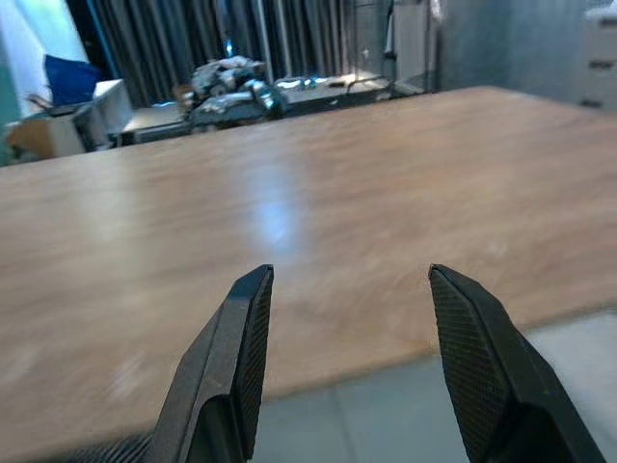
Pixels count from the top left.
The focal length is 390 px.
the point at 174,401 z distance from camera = 6.6cm.
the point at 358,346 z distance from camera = 23.9cm.
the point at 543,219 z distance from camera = 34.0cm.
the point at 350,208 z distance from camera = 39.9cm.
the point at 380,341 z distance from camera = 24.1cm.
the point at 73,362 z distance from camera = 25.3cm.
